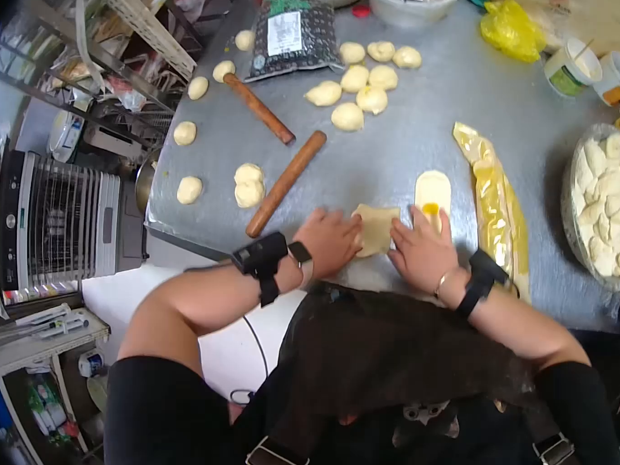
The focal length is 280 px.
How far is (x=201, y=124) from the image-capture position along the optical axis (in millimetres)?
571

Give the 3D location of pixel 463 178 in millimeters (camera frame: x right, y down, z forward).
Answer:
(289, -107, 472)

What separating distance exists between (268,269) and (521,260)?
0.45 metres

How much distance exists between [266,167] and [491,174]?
0.43m

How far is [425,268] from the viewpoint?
1.300ft

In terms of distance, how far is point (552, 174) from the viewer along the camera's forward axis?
424mm

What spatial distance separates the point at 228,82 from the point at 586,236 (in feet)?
2.92

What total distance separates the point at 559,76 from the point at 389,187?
1.717 feet

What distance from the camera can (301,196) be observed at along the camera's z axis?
528mm

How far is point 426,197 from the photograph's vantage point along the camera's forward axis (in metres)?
0.47

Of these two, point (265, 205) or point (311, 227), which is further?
point (265, 205)

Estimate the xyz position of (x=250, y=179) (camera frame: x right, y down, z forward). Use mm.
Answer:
(-116, -98, 518)

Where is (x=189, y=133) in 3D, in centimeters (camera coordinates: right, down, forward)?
(-27.4, -21.1, 55.0)

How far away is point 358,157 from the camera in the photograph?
1.682ft

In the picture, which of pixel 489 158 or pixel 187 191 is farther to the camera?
pixel 187 191

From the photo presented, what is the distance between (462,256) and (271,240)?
355mm

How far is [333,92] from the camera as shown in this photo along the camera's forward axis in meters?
0.50

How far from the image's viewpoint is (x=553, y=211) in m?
0.43

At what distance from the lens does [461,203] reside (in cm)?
46.9

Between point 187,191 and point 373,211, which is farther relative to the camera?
point 187,191

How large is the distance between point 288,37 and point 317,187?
12.33 inches
